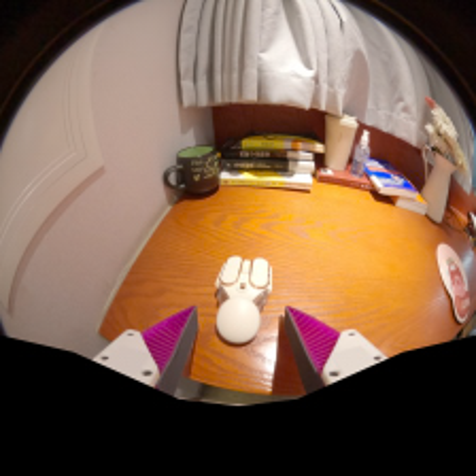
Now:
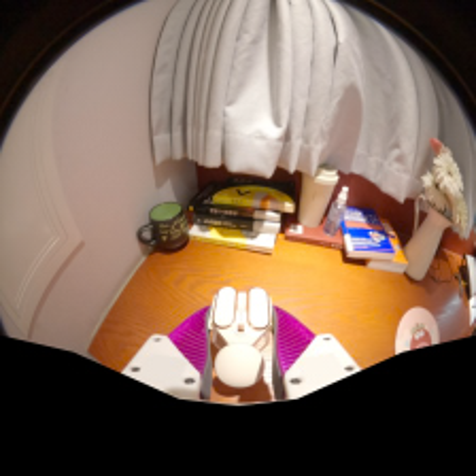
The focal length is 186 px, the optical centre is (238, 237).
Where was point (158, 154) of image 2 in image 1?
[185, 97]
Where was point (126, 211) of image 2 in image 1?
[153, 148]
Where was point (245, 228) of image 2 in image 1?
[280, 168]
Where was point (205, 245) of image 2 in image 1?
[239, 187]
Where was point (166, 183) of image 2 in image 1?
[190, 131]
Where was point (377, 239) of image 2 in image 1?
[398, 180]
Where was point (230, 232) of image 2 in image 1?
[265, 173]
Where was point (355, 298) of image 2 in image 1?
[396, 229]
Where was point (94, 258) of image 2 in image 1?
[115, 193]
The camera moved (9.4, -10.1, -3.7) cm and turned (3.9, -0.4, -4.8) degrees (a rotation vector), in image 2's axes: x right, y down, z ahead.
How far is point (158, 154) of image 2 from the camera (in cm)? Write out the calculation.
Match in image 1: (185, 97)
Lens distortion: too large to triangulate
Depth ≈ 36.4 cm
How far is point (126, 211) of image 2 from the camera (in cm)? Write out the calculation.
Match in image 1: (153, 148)
Lens distortion: too large to triangulate
Depth ≈ 33.3 cm
